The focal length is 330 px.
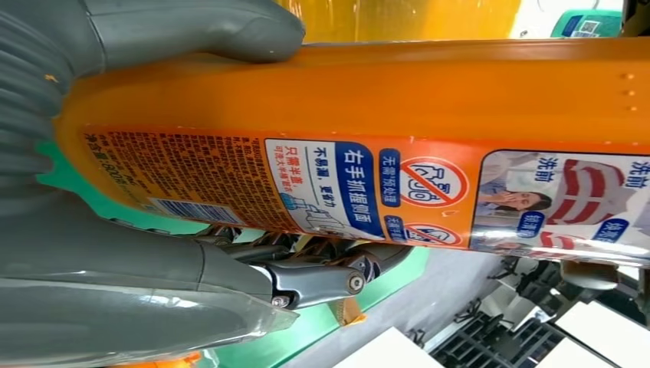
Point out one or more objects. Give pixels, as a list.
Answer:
- bottle [368, 115]
- printed label [346, 188]

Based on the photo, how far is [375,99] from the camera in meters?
0.10
